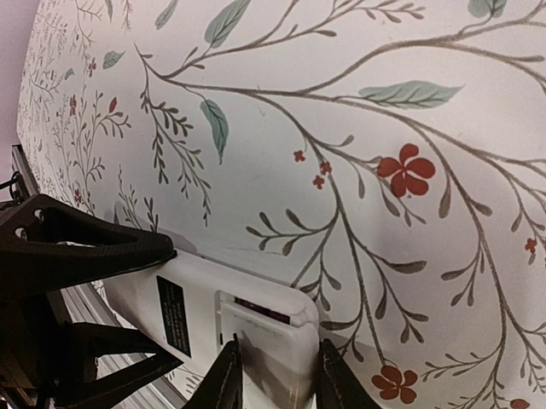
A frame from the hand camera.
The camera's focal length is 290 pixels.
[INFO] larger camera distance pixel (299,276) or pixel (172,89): pixel (172,89)
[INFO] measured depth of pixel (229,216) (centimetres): 11.2
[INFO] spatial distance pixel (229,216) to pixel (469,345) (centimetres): 9.7
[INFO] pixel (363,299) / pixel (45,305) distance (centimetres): 15.0
